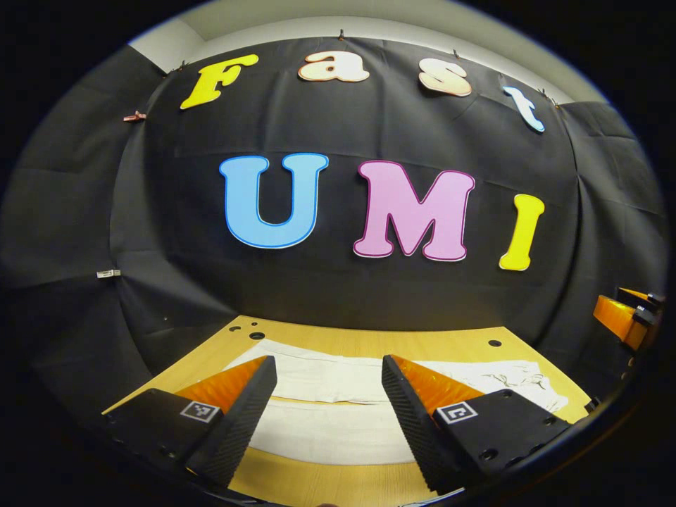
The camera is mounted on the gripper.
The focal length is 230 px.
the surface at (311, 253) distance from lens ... 0.604 metres
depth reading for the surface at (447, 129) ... 0.482 metres
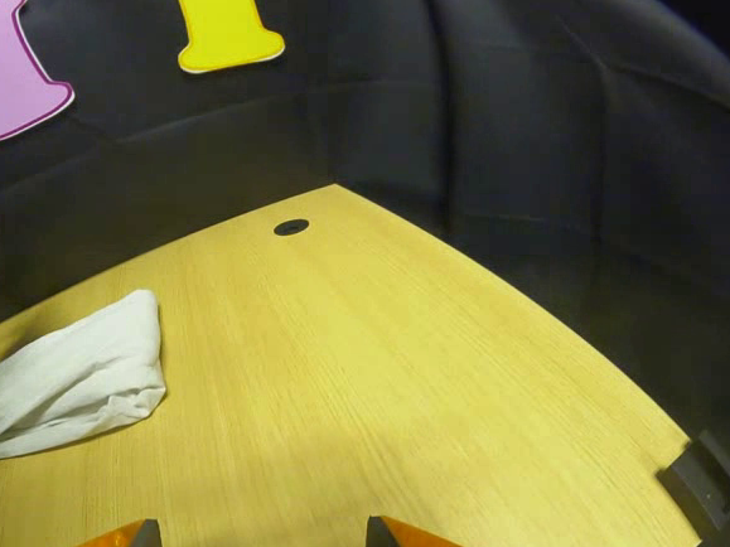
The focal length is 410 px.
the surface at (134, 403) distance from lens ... 0.309 metres
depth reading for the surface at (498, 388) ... 0.291 metres
